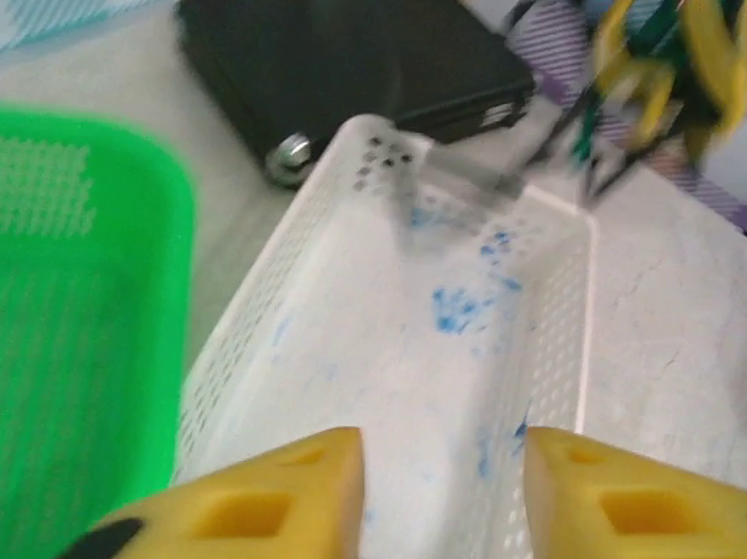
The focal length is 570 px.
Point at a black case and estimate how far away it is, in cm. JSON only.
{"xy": [259, 46], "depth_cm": 47.3}
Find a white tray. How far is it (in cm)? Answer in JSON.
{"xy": [435, 332], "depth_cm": 43.6}
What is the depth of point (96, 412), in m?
0.329
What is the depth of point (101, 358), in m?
0.347
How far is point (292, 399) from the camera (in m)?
0.372
